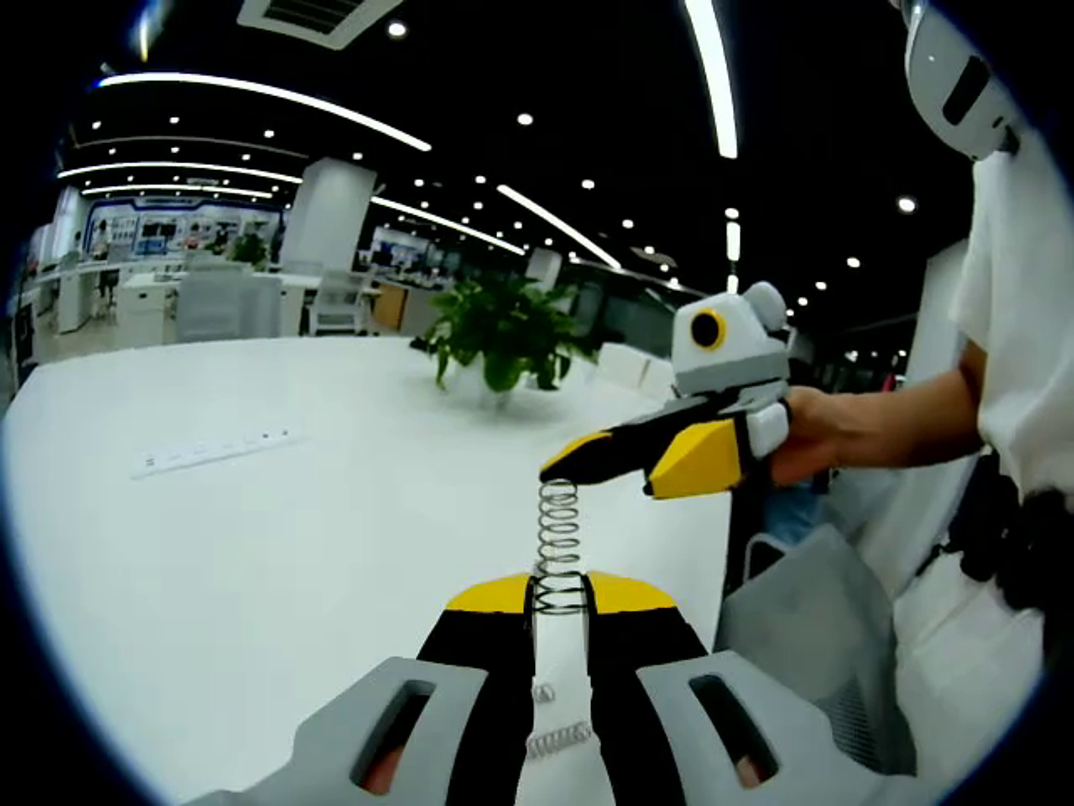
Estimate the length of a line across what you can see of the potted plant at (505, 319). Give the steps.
Real span ≈ 24.1 cm
Edges: (492, 392), (514, 278)
Span in the image = √((514 − 492)² + (392 − 278)²) = 116 px
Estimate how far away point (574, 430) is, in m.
0.815
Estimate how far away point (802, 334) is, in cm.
483.2
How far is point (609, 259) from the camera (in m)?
5.882
